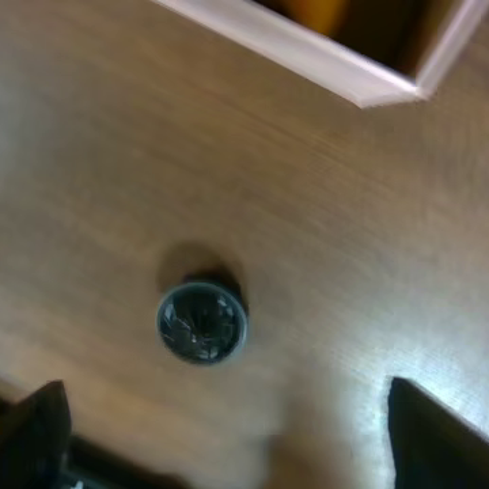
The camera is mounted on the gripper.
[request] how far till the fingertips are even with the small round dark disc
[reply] It's 134 mm.
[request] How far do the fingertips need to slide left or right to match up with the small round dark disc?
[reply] That's 8 mm to the left.
